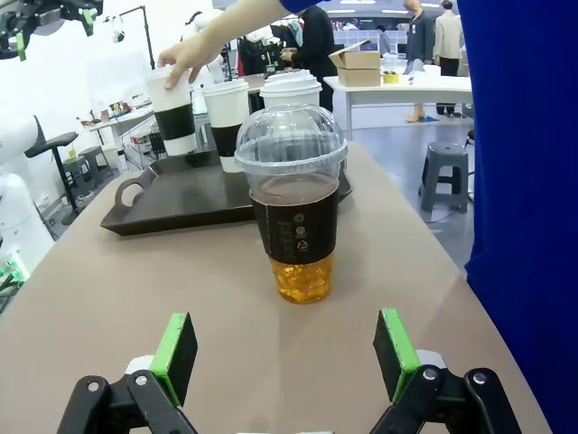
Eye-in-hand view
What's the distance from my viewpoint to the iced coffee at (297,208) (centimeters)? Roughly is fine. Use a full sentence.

From the viewpoint of this photo, the iced coffee at (297,208) is 25 centimeters away.

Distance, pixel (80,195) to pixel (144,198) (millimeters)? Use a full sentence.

The distance of pixel (80,195) from pixel (144,198) is about 3210 millimeters.

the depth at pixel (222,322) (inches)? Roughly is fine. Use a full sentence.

The camera sees pixel (222,322) at a depth of 12 inches.

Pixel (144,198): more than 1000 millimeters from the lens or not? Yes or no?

no

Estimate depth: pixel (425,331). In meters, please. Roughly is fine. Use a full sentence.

From where the picture was taken, pixel (425,331) is about 0.26 meters away.

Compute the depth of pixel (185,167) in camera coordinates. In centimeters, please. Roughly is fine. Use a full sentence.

The camera is separated from pixel (185,167) by 67 centimeters.

